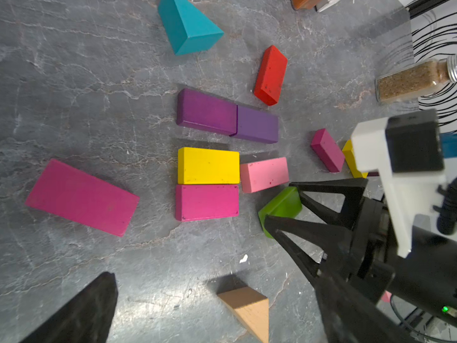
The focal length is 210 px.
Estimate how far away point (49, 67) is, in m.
0.147
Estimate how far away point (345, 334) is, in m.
0.078
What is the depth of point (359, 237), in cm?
16.2
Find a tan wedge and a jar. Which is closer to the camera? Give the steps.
Tan wedge: pixel (249, 310), depth: about 18.5 cm
Jar: pixel (411, 80), depth: about 38.6 cm
Depths: 18.5 < 38.6
Closer: tan wedge
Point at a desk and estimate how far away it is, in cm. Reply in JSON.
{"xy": [13, 68], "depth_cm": 13.6}
